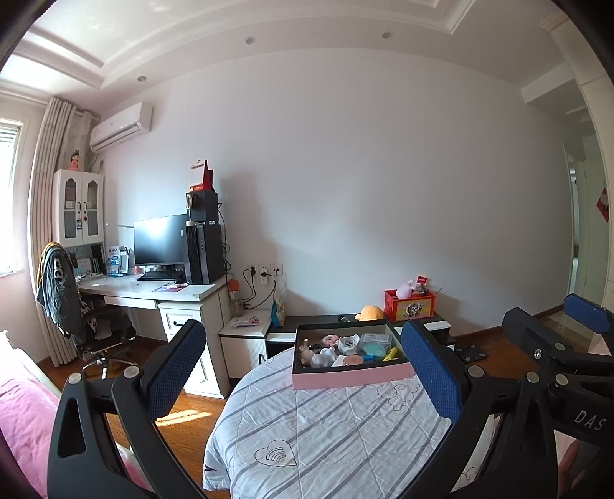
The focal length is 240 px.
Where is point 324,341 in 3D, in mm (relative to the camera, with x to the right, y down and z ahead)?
(67, 252, 634)

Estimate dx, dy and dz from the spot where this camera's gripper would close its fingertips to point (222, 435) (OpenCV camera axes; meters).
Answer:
(-0.141, 0.295, 0.183)

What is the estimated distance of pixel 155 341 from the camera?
1.840 meters

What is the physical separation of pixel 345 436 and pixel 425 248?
156.8 centimetres

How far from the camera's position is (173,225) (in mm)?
1545

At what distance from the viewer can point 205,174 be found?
1390 millimetres

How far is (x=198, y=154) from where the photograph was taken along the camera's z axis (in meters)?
1.635

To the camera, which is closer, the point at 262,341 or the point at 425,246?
the point at 262,341

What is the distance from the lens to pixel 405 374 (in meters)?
0.456

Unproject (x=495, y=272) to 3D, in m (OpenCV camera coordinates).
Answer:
(1.715, 0.177, 1.551)

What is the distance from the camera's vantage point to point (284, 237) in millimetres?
1648

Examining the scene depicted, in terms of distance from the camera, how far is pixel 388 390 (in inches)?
16.70

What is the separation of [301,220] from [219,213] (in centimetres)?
60.0

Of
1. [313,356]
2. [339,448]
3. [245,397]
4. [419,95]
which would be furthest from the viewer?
[419,95]

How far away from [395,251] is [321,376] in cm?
133.7

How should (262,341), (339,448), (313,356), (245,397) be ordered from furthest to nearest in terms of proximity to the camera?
(262,341) > (313,356) > (245,397) > (339,448)

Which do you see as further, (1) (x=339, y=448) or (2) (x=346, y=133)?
(2) (x=346, y=133)

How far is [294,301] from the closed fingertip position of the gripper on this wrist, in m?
1.592

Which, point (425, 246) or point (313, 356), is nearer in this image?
point (313, 356)

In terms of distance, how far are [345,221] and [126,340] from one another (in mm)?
1856

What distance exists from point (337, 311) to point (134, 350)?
1895 millimetres

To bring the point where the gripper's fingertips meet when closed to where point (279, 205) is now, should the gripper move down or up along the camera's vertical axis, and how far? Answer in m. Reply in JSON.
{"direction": "up", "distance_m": 0.367}

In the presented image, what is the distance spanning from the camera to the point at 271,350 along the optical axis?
135.6cm

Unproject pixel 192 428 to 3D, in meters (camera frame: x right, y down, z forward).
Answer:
(-0.618, 0.999, 0.962)

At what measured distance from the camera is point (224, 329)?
54.82 inches

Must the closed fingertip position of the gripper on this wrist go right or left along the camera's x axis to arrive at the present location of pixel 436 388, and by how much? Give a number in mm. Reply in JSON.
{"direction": "right", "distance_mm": 53}

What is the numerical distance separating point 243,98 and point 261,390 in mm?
1940
